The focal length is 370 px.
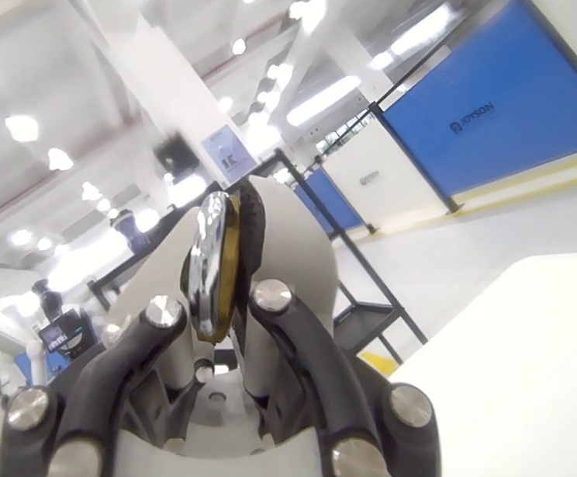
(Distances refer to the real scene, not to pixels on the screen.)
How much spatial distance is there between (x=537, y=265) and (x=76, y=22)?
4.495 m

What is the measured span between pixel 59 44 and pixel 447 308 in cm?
435.9

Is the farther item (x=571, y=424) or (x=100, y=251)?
(x=100, y=251)

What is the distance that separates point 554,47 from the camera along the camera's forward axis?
1.980m

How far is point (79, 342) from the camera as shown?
6.841 feet

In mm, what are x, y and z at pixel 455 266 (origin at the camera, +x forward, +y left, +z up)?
(2537, -1060, -173)

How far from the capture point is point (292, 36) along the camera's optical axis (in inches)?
224.78

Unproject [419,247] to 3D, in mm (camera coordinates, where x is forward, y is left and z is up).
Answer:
(3301, -1091, -65)

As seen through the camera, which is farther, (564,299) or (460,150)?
(460,150)

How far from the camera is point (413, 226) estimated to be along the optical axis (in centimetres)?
387.9

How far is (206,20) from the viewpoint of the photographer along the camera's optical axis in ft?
14.889

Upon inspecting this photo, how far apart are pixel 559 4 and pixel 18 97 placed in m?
4.861

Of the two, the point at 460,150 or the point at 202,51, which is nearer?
the point at 460,150

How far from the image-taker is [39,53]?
3.518 metres

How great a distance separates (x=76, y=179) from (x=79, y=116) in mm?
1240

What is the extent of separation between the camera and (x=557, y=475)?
1.089ft

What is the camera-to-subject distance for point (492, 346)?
0.528 m
